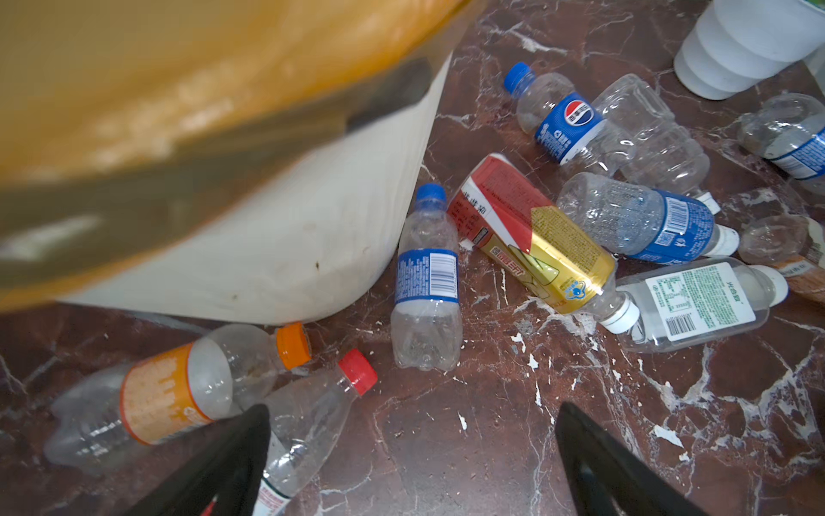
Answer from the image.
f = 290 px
Question: With the gripper held fixed, is a leftward move what the blue cap at 520,72 needs to line up with it?
Answer: Yes

Question: To get to the orange cap at 290,337, must the blue cap at 520,72 move right or left in the picture?
Answer: Left

Question: On the screen, to get to the orange cap at 290,337, which vertical direction does the blue cap at 520,72 need to take?
Answer: Down

Question: Tell me: which way should the gripper move sideways to line up with the blue-capped bottle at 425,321, left or right?
Answer: Right

Question: Seen from the camera, does the blue cap at 520,72 have to move closer or farther to get over to the blue-capped bottle?
Answer: Closer

Question: Image-space vertical direction needed to move the blue-capped bottle onto the blue cap at 520,72: up or down?
Answer: Up

Question: to bring the orange cap at 290,337 to the blue cap at 520,72, closer to camera or farther from camera?
Answer: Farther

